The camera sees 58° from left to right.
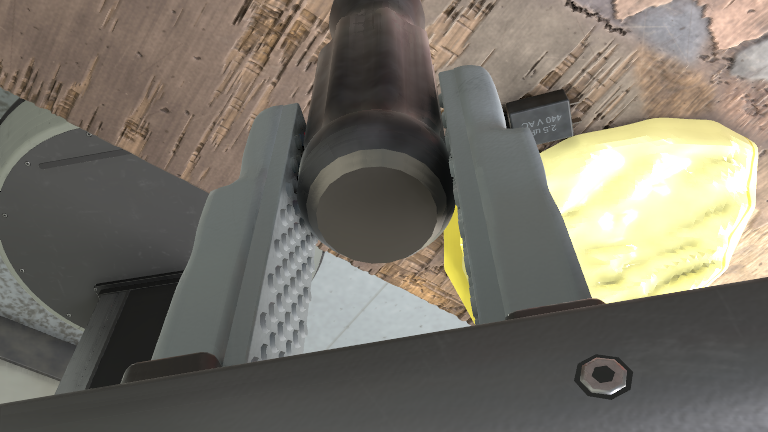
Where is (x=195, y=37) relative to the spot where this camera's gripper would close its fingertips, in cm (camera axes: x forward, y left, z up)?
(25.5, 11.0, 8.6)

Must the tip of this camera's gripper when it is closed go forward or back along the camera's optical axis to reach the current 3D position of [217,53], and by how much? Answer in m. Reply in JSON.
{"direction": "forward", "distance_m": 0.261}

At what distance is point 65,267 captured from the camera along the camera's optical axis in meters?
1.118

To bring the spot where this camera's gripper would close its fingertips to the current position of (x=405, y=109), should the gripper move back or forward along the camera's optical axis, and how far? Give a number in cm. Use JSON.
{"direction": "back", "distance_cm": 2.1}

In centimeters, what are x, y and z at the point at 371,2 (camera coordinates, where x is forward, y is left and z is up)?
(18.1, 0.3, 5.6)

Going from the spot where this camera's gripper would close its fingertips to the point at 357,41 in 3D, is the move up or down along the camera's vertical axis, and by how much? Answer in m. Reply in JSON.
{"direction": "up", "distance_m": 0.020}

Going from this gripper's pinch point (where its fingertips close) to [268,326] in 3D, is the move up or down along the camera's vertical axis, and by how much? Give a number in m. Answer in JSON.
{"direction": "down", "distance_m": 0.036}

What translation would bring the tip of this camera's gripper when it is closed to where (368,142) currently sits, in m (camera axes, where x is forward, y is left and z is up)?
(-0.033, 0.001, -0.007)

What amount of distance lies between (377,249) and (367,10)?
77mm

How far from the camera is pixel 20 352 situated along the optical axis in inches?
59.01

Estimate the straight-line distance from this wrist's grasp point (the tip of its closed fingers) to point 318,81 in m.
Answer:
0.018

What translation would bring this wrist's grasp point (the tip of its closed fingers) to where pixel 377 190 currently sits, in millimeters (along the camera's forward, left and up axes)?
(-33, 0, -15)

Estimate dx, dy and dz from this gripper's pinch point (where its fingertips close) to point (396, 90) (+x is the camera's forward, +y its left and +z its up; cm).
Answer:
(-1.9, -0.4, 0.4)

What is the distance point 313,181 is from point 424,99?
31 millimetres

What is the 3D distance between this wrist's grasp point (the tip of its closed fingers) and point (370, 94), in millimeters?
20

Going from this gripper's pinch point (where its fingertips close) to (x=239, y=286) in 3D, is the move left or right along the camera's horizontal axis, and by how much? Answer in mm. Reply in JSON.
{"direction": "left", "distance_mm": 20}

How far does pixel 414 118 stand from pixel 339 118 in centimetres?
1.4

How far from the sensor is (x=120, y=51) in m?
0.411

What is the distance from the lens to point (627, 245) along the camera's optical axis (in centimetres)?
49.9

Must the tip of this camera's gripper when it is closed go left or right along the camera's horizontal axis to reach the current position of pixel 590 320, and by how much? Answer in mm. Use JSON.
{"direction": "right", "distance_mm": 21}
